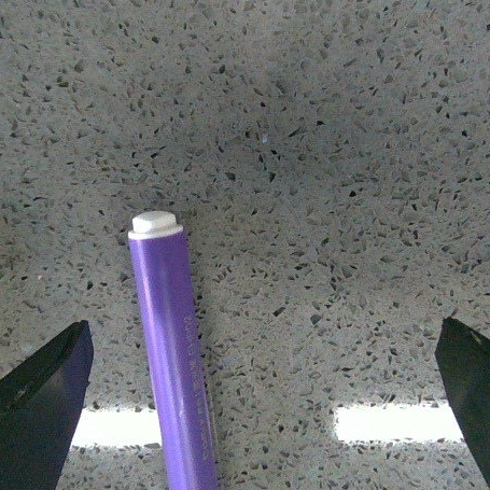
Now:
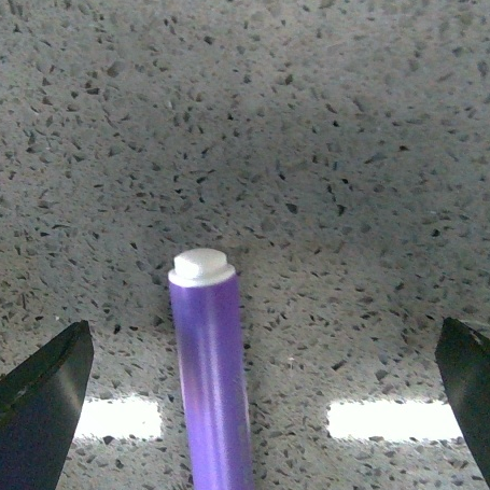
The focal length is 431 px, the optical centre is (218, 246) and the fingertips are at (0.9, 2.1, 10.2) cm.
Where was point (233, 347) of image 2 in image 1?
[183, 290]
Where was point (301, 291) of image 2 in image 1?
[242, 247]
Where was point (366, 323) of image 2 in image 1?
[300, 274]
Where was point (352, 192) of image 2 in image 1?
[280, 161]
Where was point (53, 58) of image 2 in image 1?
[30, 58]
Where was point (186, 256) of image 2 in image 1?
[141, 216]
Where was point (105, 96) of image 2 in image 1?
[73, 88]
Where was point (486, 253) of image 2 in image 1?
[395, 210]
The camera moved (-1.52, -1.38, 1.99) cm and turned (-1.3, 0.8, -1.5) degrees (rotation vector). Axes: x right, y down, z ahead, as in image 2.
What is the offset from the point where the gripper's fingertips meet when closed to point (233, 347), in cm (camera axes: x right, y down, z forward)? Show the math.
Same point in image 1: (183, 290)
Lens distortion: small
Without the rotation = (183, 290) rotated by (1.3, -0.8, 1.5) degrees = (176, 279)
Shift in y = 279 − 347 = -68 px
Pixels from centre = 279 − 246 = 33 px
Depth = (focal length × move down − pixels from centre × move ahead) / shift = (431 × (-1.38) − 33 × 1.99) / (-68) = (-594.78 − 65.67) / (-68) = -660.45 / (-68) = 9.7 cm
Right of the camera = (x − centre x) × depth / focal length = (233 − 218) × 9.7 / 431 = 0.3 cm
Down from the camera = (y − centre y) × depth / focal length = (347 − 246) × 9.7 / 431 = 2.3 cm
Offset = (right, down, depth) − fingertips = (0.3, 2.3, 9.7) − (0.9, 2.1, 10.2) = (-0.6, 0.2, -0.5) cm
Between the fingers? yes
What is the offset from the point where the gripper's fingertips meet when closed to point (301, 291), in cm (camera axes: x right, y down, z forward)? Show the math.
Same point in image 1: (242, 247)
Lens distortion: small
Without the rotation = (242, 247) rotated by (1.3, -0.8, 1.5) degrees = (236, 238)
Shift in x = 236 − 301 = -65 px
Pixels from centre = 236 − 218 = 18 px
Depth = (focal length × move right − pixels from centre × move ahead) / shift = (431 × (-1.52) − 18 × 1.99) / (-65) = (-655.12 − 35.82) / (-65) = -690.94 / (-65) = 10.6 cm
Right of the camera = (x − centre x) × depth / focal length = (301 − 218) × 10.6 / 431 = 2.0 cm
Down from the camera = (y − centre y) × depth / focal length = (291 − 246) × 10.6 / 431 = 1.1 cm
Offset = (right, down, depth) − fingertips = (2.0, 1.1, 10.6) − (0.9, 2.1, 10.2) = (1.1, -1.0, 0.4) cm
Between the fingers? maybe
